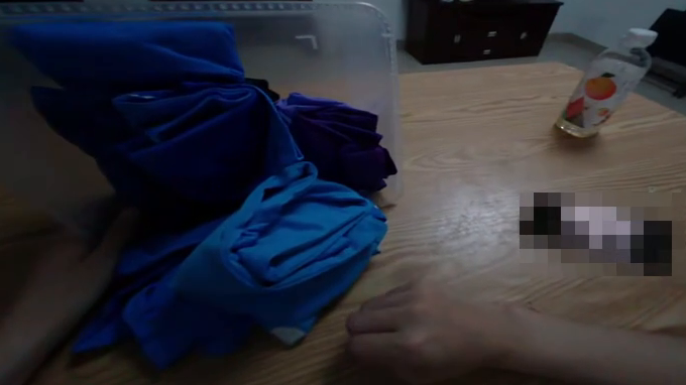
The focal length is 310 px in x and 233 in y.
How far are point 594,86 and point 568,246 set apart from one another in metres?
0.33

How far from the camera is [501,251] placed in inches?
13.92

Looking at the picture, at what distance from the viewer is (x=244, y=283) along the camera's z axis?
0.25 meters

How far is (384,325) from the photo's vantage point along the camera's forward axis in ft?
0.84

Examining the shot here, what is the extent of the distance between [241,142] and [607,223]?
0.41 meters

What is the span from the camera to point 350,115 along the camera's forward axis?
362 millimetres

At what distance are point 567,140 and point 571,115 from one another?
0.06 meters

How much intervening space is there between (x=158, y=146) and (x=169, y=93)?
59mm

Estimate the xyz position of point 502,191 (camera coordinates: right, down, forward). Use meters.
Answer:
(0.226, 0.003, 0.410)

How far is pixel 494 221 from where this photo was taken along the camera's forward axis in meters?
0.38

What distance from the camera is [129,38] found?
0.868 feet

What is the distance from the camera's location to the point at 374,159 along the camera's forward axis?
35.3cm

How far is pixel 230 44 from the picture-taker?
28.9 centimetres

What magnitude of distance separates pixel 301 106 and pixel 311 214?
0.541 feet

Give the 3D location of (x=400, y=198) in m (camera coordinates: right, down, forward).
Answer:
(0.079, 0.010, 0.425)

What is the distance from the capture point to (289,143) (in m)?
0.29

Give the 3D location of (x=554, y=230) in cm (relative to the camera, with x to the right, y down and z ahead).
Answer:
(25.4, 6.6, 34.3)
